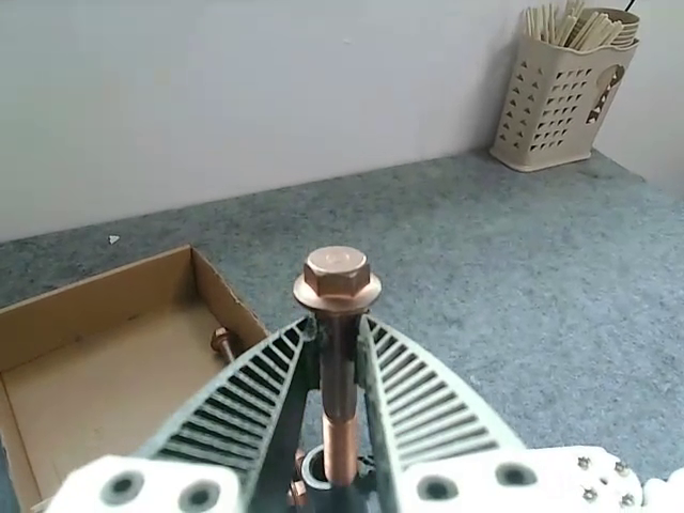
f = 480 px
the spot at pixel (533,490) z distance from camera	7.2 centimeters
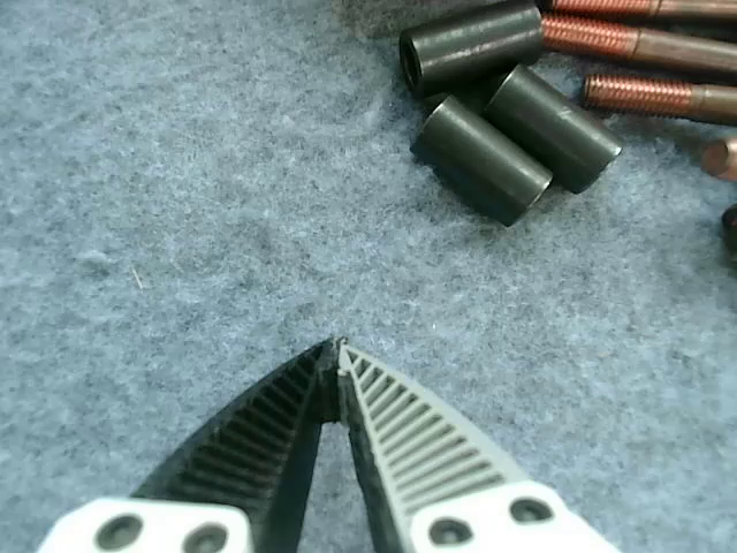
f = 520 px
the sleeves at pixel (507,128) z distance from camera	13.4 centimeters
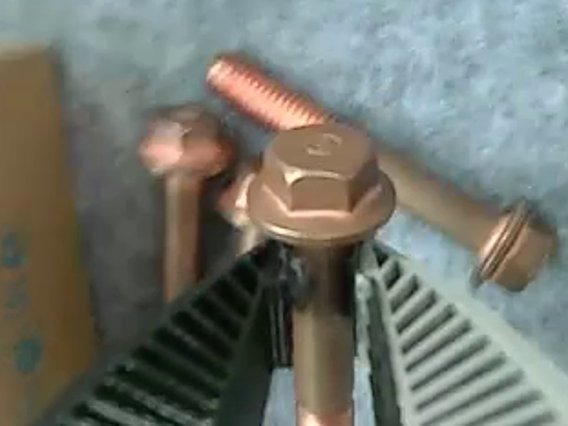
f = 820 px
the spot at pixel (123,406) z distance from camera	9.4 centimeters
